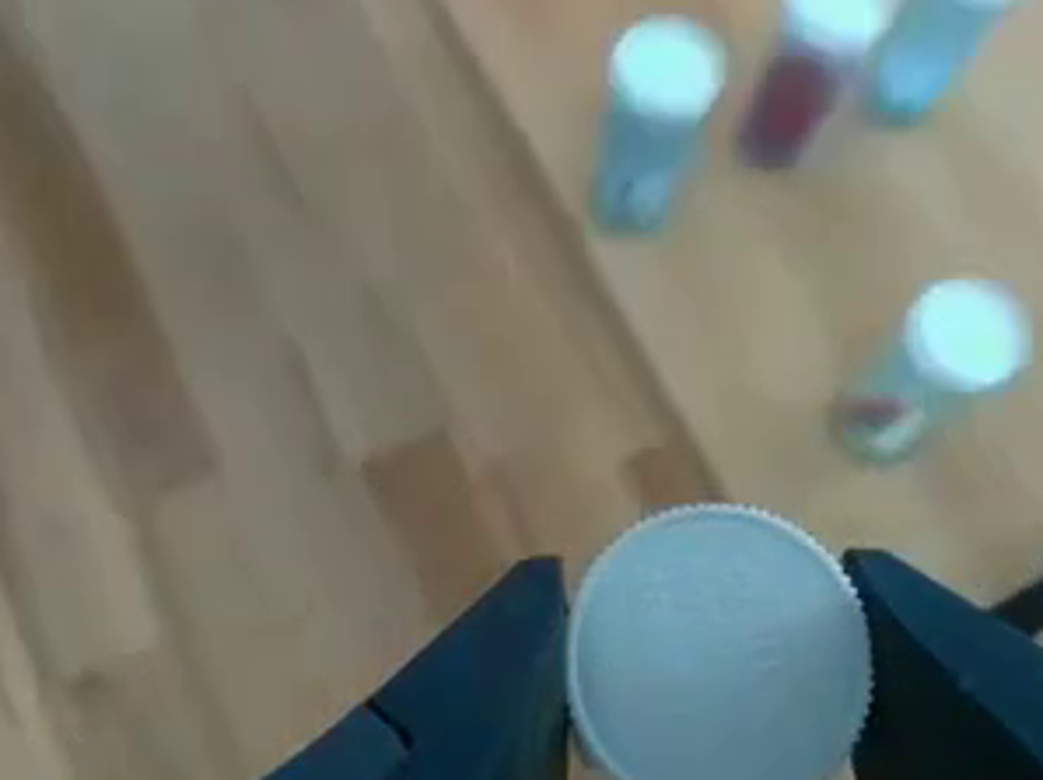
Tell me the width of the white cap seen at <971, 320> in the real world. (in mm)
I'd put it at 29 mm.
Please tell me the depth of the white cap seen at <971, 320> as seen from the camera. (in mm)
That's 255 mm.
